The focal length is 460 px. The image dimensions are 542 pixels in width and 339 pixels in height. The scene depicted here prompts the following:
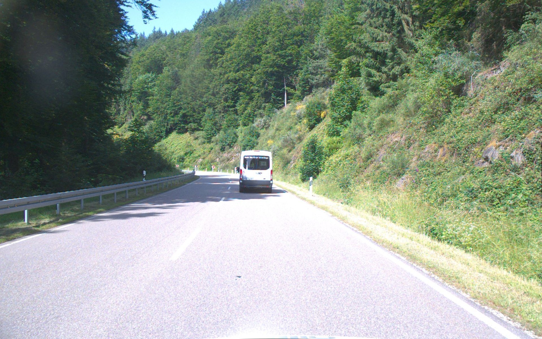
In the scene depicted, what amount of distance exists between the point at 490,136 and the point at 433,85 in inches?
292

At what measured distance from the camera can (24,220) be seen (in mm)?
12280

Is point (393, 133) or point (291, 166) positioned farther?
point (291, 166)

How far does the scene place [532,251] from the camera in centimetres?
783

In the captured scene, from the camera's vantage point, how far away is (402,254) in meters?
8.40

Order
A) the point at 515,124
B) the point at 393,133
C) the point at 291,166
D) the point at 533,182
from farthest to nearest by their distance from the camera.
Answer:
the point at 291,166 → the point at 393,133 → the point at 515,124 → the point at 533,182

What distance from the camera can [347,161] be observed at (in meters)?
32.8

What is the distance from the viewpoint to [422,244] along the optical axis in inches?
374

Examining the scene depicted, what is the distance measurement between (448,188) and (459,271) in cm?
997

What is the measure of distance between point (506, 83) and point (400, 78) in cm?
1938

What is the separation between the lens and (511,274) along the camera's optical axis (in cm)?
729

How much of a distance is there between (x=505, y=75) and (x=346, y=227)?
1414cm

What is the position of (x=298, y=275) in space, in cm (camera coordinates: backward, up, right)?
(-660, -150, 34)

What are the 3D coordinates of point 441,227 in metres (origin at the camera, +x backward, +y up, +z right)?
(-11.46, -1.46, 4.17)

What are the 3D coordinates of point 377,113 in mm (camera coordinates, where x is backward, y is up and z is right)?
(-36634, 4101, 8221)

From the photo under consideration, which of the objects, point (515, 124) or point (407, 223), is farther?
point (515, 124)

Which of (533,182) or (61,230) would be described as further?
(533,182)

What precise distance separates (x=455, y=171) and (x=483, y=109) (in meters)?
6.13

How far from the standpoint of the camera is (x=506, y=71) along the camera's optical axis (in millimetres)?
21481

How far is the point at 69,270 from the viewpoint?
696 cm

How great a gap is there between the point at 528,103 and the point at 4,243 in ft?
57.2

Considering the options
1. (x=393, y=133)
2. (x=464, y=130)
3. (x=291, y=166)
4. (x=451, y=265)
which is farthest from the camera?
(x=291, y=166)

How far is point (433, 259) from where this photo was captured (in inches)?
308
